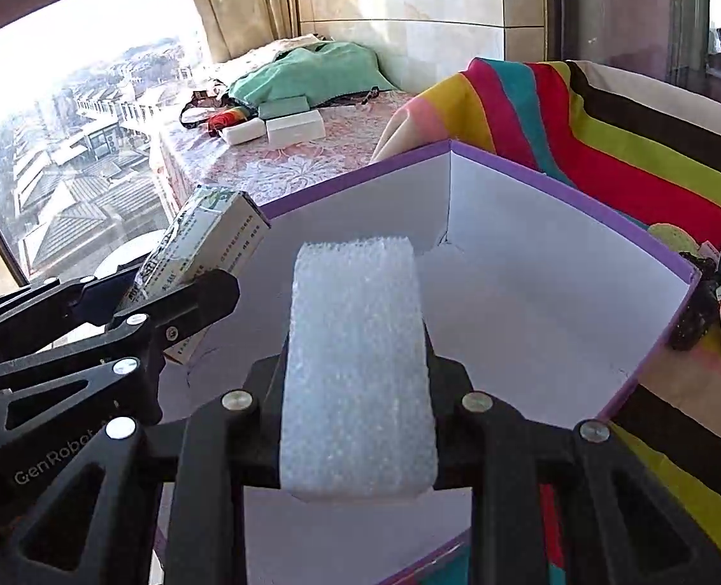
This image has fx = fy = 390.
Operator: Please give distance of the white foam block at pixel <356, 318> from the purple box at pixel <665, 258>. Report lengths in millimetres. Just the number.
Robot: 208
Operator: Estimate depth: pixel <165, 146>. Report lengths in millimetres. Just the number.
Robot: 646
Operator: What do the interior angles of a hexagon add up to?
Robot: 720 degrees
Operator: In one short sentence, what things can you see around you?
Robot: I can see black grippers, a white foam block, a small printed carton, a white open box with purple edges, a striped cloth, a green cloth, a curtain and a window.
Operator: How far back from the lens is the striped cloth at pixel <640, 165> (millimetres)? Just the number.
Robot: 383
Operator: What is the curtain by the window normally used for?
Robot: Blocking light and giving privacy
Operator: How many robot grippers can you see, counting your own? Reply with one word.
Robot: Two
